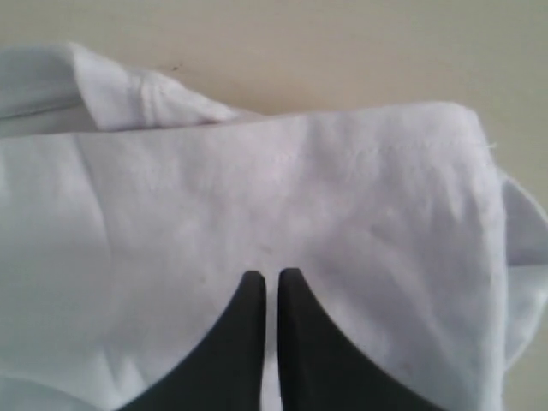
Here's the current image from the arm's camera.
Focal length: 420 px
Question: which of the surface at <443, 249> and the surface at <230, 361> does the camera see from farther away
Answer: The surface at <443, 249>

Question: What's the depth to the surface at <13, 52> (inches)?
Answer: Approx. 5.3 inches

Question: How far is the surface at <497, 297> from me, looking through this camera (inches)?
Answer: Approx. 4.6 inches

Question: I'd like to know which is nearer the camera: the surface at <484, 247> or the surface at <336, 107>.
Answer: The surface at <484, 247>

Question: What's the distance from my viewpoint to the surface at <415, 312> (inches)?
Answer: Approx. 4.9 inches

